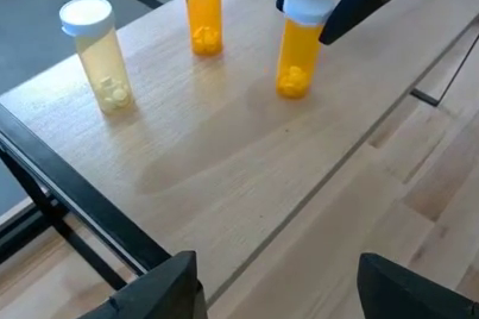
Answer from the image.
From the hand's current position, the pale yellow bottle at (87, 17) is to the left.
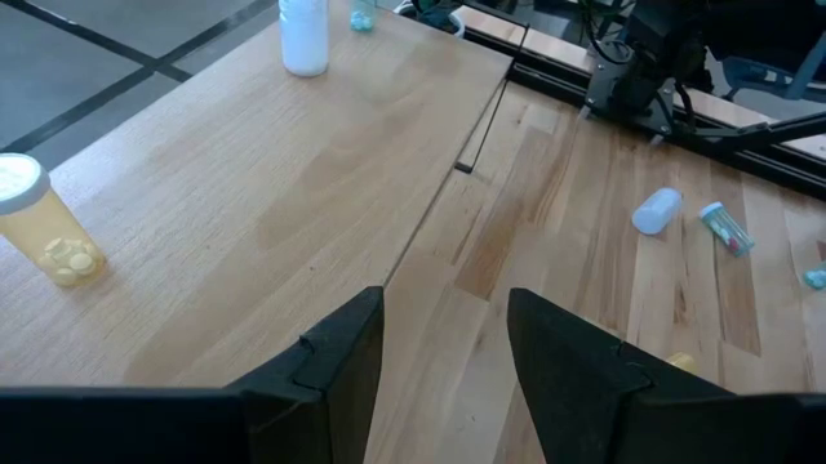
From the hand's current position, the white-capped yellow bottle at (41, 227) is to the left.
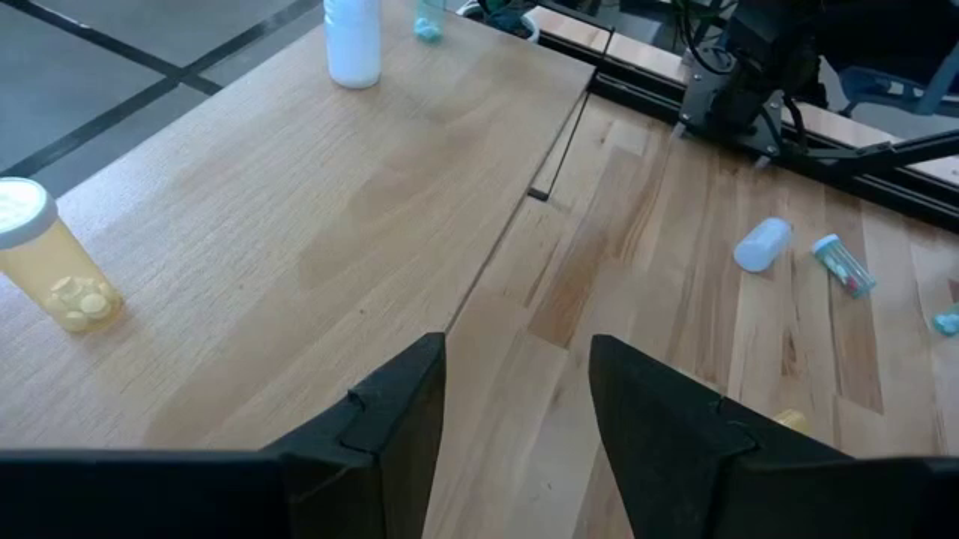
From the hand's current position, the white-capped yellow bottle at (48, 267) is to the left.
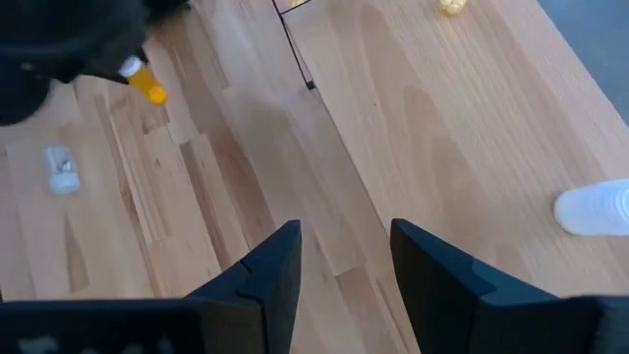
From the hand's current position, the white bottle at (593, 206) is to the right.
